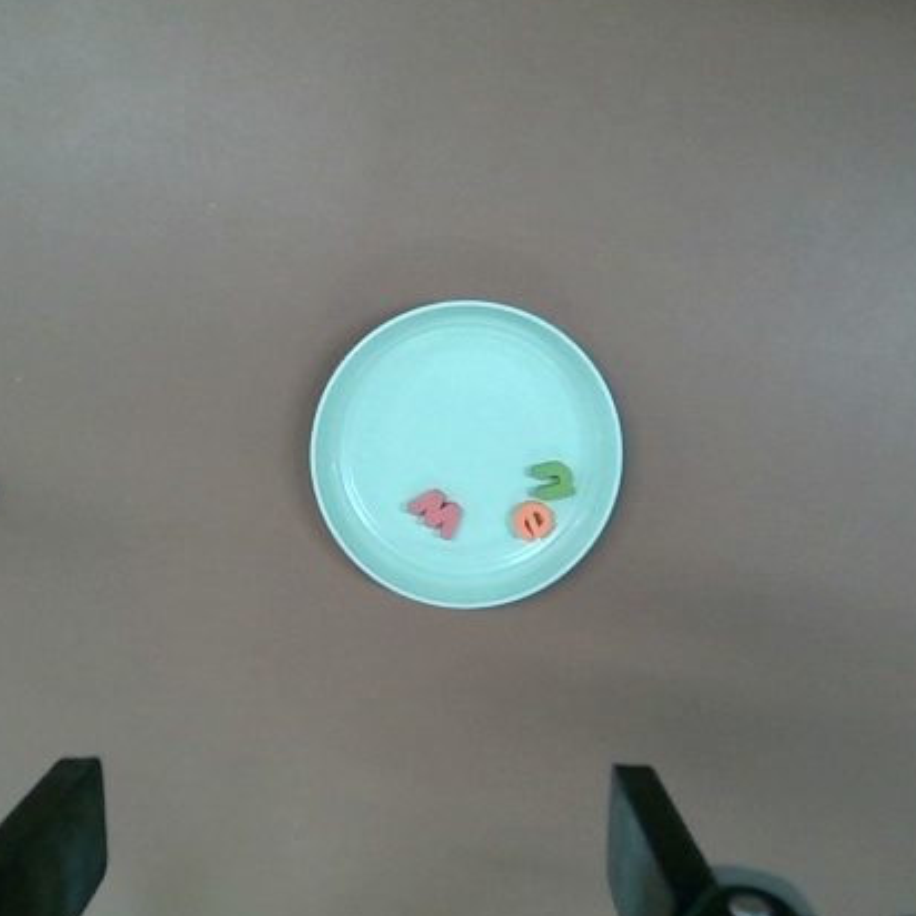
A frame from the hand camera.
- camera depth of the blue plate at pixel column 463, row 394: 56 centimeters.
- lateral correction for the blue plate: Right.
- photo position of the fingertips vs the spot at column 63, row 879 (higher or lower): Higher.
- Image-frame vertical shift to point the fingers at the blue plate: Up.
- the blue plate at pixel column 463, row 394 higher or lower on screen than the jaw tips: Higher.
